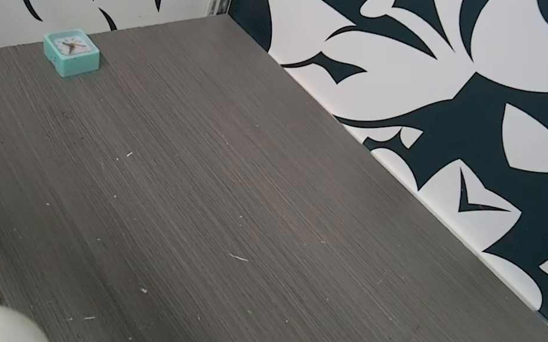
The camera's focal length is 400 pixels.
how far between the surface at column 112, row 291 and the surface at column 247, row 67 -> about 46.8 centimetres
how far between the surface at column 110, row 239 and the surface at column 426, row 152 -> about 50.7 centimetres
how far between the surface at column 404, row 288 and the surface at column 226, row 337 -> about 25.2 centimetres
What's the depth of the surface at column 226, row 337 in this frame? -> about 39.1 centimetres
depth check: the surface at column 247, row 67 vs the surface at column 112, row 291, which is farther -> the surface at column 247, row 67
Please tell me the depth of the surface at column 426, row 152 as seen from the camera. -> about 67.8 centimetres
Please identify which of the surface at column 404, row 288 and the surface at column 425, row 216 is nearest the camera. -> the surface at column 404, row 288
